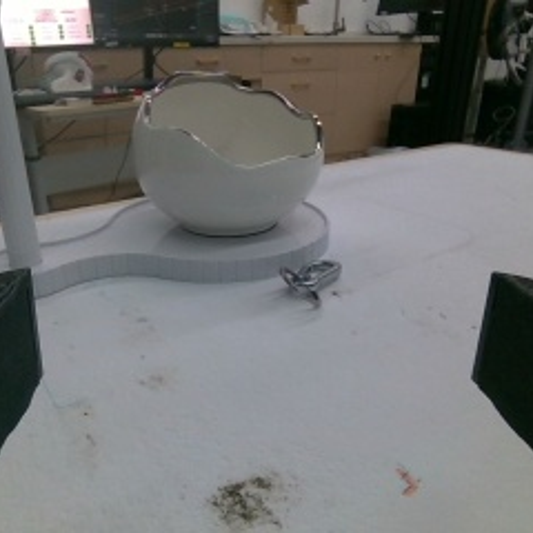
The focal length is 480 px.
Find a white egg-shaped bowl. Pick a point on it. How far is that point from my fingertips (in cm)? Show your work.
Where the fingertips would meet: at (250, 298), depth ≈ 11.4 cm
White egg-shaped bowl: at (227, 141), depth ≈ 39.4 cm
Forward = object depth - fingertip depth = 39.4 - 11.4 = 28.0 cm
Right of the fingertips ≈ 0.6 cm
Down from the fingertips ≈ -11.0 cm
Total distance = √(forward² + right² + down²) = √(28.0² + 0.6² + (-11.0)²) = 30.1 cm
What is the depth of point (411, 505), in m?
0.153
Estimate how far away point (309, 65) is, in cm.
291.6
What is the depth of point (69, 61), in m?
1.719
